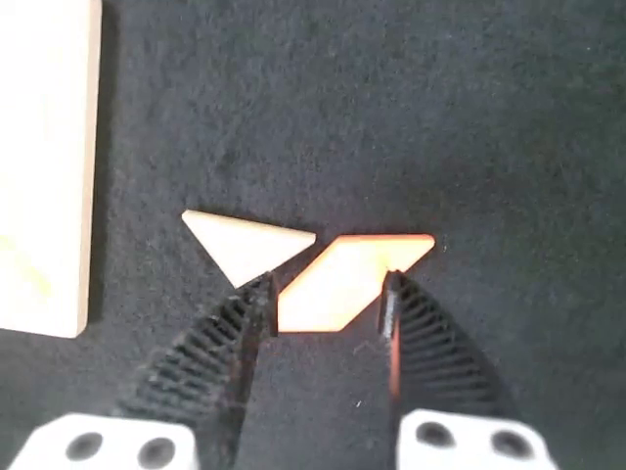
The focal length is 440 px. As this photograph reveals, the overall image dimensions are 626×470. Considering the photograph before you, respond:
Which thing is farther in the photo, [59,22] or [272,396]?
[272,396]

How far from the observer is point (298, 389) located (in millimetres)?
184

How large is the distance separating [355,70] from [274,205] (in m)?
0.06

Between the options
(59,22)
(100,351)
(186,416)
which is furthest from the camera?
(100,351)

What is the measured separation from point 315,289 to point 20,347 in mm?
120

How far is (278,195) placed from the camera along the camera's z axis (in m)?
0.16

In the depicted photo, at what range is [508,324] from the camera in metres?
0.18

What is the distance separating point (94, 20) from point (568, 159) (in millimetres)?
173

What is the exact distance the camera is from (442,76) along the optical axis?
155 millimetres

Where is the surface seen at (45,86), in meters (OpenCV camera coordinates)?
(-0.090, -0.049, 0.153)

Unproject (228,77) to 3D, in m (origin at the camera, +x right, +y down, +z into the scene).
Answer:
(-0.027, -0.052, 0.154)

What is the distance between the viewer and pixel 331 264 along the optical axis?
0.17m

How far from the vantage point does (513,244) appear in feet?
0.56

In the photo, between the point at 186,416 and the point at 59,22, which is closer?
the point at 186,416

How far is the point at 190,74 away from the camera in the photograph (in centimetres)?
15.4

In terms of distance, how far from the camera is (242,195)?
0.16m

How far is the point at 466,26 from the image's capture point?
0.498 ft

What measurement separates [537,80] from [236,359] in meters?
0.14

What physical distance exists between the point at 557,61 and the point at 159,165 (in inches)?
5.70

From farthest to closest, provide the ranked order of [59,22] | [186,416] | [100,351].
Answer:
1. [100,351]
2. [59,22]
3. [186,416]

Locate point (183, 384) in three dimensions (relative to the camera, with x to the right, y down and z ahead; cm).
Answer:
(-2.5, 3.1, 8.9)

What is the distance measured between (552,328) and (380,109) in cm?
11.1
